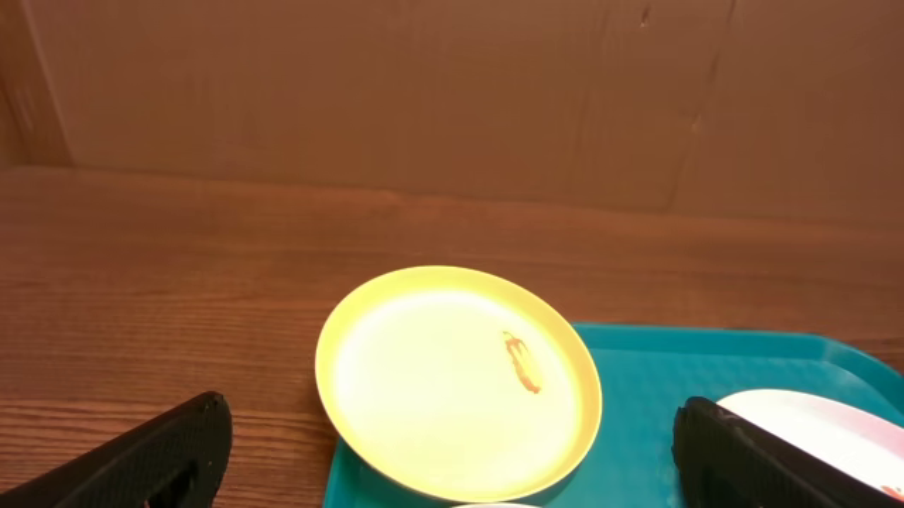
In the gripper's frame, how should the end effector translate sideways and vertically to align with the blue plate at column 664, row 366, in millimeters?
It's 166 millimeters right and 164 millimeters down.
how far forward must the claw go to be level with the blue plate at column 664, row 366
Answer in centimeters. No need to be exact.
Something like 21 centimeters.
